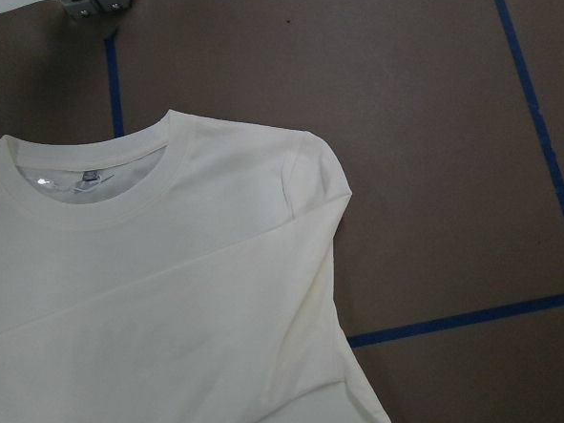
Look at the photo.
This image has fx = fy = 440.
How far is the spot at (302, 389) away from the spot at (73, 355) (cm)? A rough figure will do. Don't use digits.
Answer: twenty centimetres
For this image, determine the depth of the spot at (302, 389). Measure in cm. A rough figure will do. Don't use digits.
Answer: thirty-seven centimetres
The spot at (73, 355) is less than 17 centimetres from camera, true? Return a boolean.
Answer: false
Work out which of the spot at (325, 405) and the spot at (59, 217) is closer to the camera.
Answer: the spot at (325, 405)
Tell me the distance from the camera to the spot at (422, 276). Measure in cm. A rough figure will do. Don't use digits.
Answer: thirty-nine centimetres
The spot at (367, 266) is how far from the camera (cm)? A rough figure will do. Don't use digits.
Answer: thirty-nine centimetres
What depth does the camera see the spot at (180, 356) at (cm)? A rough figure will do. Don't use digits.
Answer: thirty-eight centimetres
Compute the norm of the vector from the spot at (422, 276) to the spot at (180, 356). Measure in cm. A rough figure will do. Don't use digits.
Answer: twenty-two centimetres
